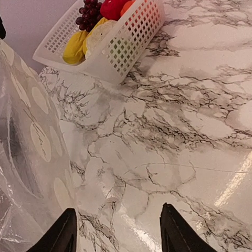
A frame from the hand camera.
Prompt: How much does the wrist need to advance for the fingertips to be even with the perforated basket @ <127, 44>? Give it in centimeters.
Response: 25.6 cm or so.

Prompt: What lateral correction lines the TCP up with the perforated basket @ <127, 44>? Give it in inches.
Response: From here, 0.9 in to the right.

